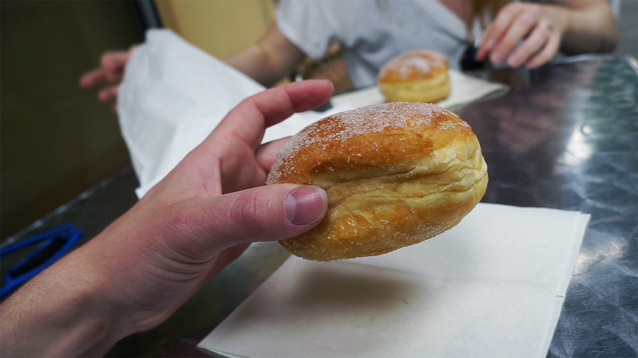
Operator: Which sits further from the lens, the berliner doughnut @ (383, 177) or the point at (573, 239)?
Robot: The point at (573, 239).
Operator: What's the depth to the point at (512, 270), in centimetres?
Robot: Approx. 23.8 centimetres.
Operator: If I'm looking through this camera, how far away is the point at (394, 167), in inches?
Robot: Approx. 8.0 inches.
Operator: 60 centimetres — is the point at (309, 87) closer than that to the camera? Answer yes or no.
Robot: Yes.
